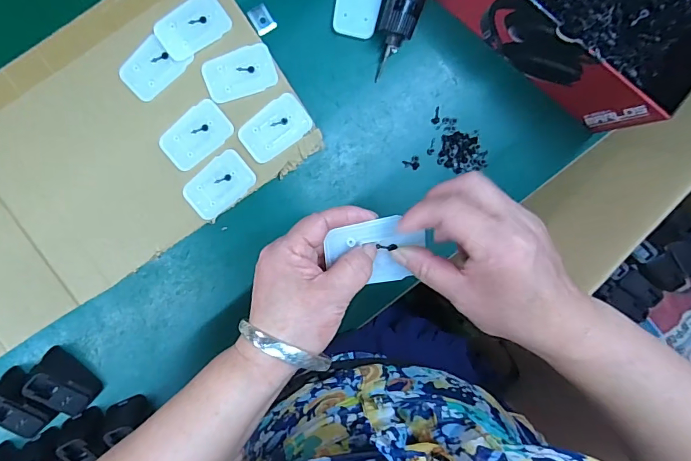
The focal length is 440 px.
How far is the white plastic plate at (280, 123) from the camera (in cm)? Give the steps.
Edge pixels: (246, 149), (303, 106)
Actual span ≈ 7.3 cm
Span in pixels = √((303 - 246)² + (149 - 106)²) = 71 px
Distance from the camera = focal length · actual span / span in pixels = 440 · 7.3 / 71 = 45.2 cm
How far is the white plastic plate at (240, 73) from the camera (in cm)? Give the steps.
Edge pixels: (205, 85), (274, 61)
Actual span ≈ 7.3 cm
Span in pixels = √((274 - 205)² + (85 - 61)²) = 73 px
Distance from the camera = focal length · actual span / span in pixels = 440 · 7.3 / 73 = 44.0 cm
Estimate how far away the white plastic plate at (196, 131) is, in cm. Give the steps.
Edge pixels: (168, 158), (223, 112)
Actual span ≈ 7.2 cm
Span in pixels = √((223 - 168)² + (158 - 112)²) = 72 px
Distance from the camera = focal length · actual span / span in pixels = 440 · 7.2 / 72 = 44.0 cm
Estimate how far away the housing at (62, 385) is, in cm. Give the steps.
Edge pixels: (35, 365), (85, 409)
Actual span ≈ 6.9 cm
Span in pixels = √((85 - 35)² + (409 - 365)²) = 67 px
Distance from the camera = focal length · actual span / span in pixels = 440 · 6.9 / 67 = 45.3 cm
